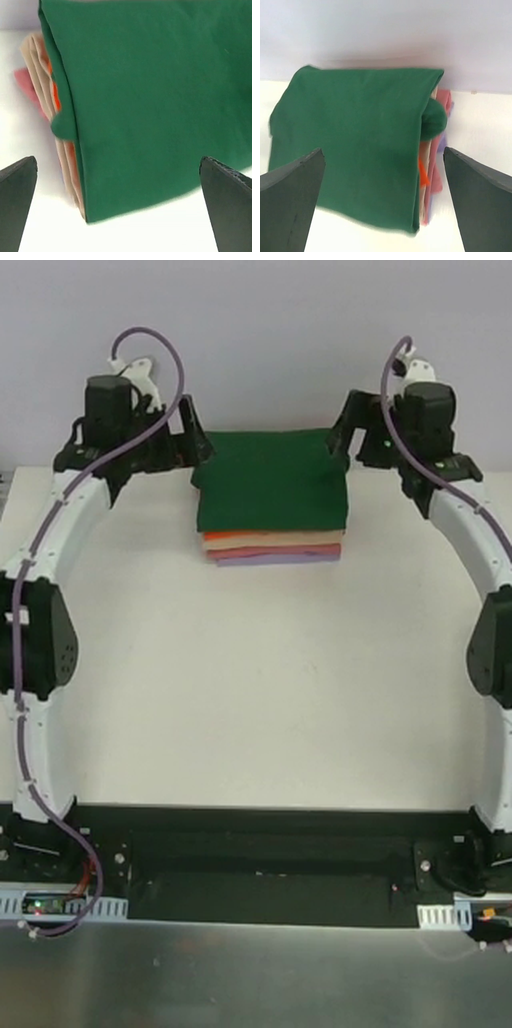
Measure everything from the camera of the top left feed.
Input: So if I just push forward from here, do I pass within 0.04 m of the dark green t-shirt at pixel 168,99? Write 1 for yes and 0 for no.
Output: 0
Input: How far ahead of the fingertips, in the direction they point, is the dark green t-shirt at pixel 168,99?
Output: About 0.118 m
